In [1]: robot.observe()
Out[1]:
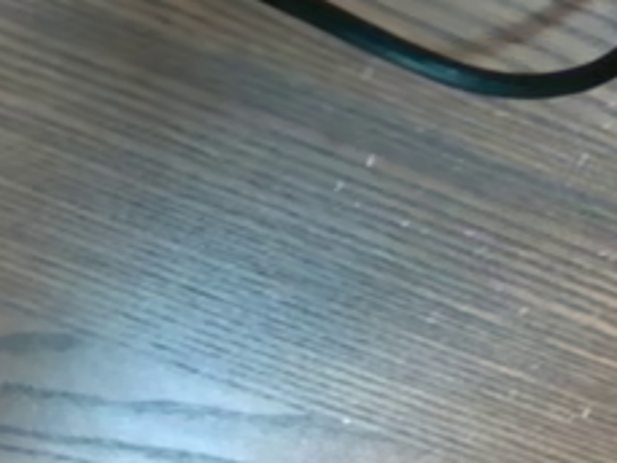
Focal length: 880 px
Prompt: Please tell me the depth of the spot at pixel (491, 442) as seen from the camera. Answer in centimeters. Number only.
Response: 25.8

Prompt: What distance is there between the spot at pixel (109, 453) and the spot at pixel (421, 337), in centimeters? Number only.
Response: 10.4

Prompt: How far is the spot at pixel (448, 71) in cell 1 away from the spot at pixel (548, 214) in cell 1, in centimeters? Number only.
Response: 8.8

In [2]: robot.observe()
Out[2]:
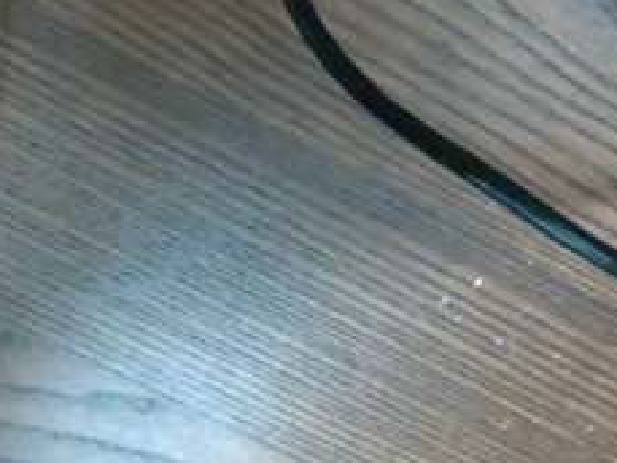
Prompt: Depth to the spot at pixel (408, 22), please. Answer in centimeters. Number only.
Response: 21.3

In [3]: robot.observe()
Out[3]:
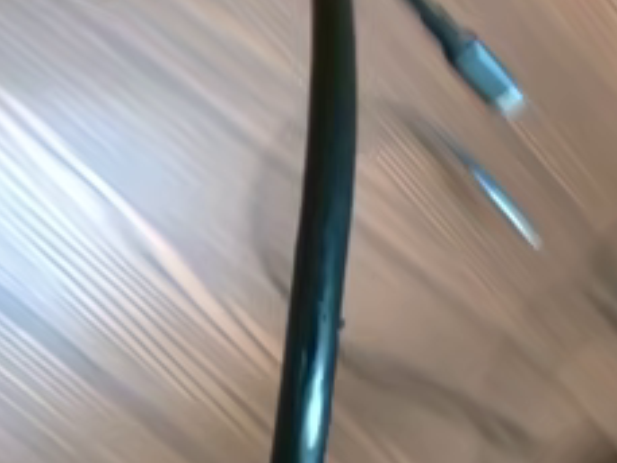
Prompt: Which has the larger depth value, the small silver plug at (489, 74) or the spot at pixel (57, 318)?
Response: small silver plug at (489, 74)

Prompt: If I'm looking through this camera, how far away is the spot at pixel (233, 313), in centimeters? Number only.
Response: 48.4

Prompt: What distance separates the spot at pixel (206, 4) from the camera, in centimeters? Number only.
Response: 47.1

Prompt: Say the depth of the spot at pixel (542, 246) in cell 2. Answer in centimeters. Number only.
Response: 23.4

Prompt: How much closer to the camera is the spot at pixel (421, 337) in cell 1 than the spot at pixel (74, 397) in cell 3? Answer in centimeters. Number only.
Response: 19.4

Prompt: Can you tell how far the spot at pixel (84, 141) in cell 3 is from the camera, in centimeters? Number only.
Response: 44.0

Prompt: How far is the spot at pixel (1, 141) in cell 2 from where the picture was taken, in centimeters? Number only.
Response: 22.9

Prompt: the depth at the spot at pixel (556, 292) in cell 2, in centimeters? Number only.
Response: 24.0

